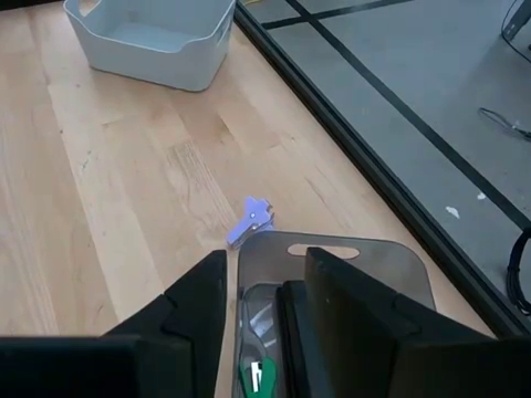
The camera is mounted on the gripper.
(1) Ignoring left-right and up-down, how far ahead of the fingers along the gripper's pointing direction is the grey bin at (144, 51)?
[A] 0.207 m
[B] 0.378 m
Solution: B
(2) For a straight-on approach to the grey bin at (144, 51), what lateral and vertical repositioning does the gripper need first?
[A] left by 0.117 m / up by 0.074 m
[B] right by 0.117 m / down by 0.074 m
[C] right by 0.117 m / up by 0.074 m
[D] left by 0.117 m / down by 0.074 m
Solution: A
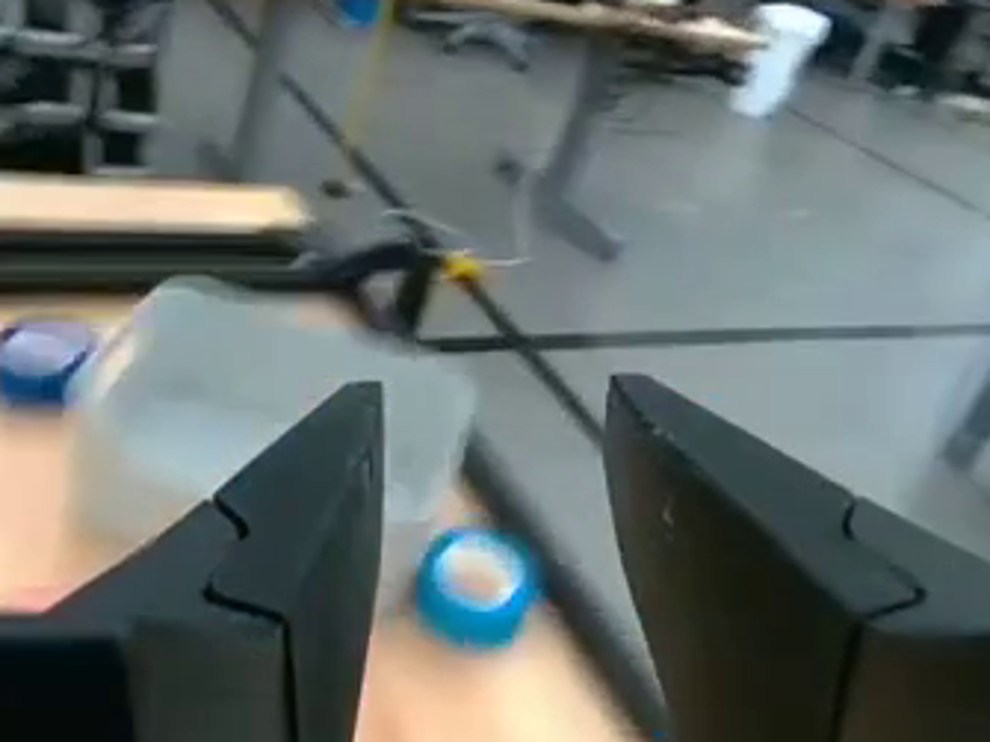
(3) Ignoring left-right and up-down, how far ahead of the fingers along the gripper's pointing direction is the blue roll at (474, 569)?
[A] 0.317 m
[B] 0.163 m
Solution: A
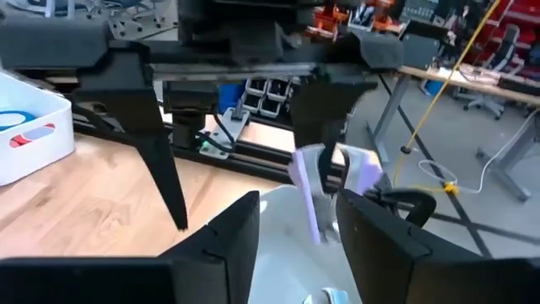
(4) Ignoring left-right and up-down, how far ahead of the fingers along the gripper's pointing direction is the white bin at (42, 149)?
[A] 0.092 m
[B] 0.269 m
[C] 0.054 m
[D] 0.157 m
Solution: B
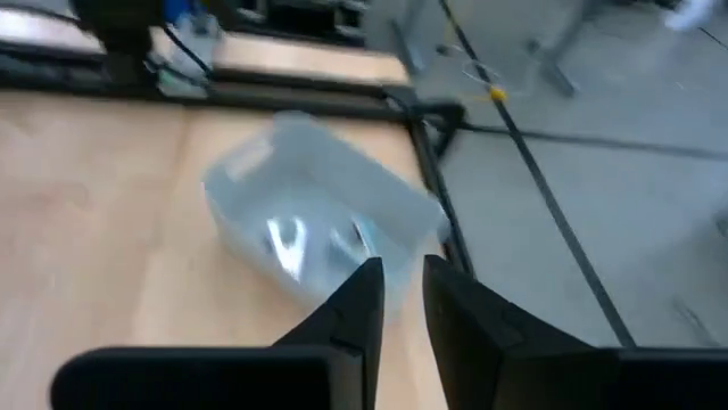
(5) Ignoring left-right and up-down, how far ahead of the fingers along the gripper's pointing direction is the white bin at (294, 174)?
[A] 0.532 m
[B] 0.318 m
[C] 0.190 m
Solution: B
